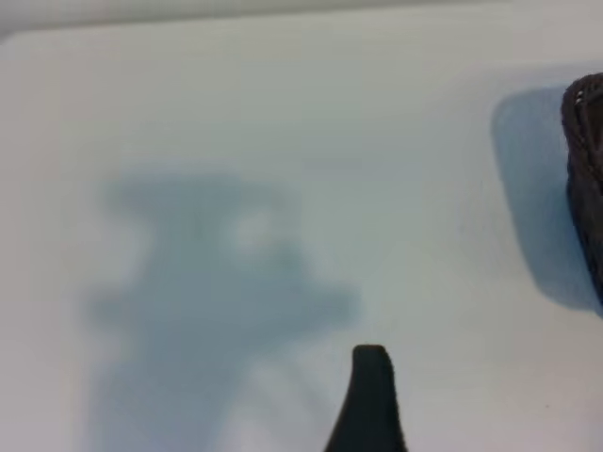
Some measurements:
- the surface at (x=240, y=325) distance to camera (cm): 37.7
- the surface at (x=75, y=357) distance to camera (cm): 38.1
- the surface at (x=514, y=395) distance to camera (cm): 34.7
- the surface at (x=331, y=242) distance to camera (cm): 38.9
